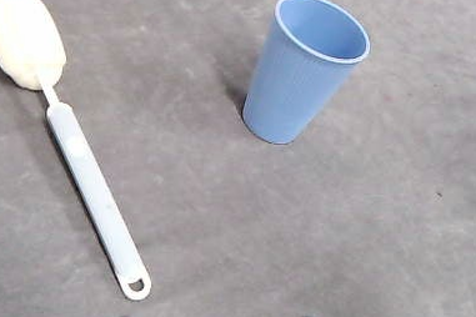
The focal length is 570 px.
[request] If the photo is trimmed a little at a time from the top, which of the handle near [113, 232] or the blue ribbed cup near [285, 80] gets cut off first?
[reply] the blue ribbed cup
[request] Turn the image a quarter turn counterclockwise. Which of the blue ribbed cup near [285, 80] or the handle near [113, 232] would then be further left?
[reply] the blue ribbed cup
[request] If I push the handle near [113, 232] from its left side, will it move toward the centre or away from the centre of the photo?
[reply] toward the centre
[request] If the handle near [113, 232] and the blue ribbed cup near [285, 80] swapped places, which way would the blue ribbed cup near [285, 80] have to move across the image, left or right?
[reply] left
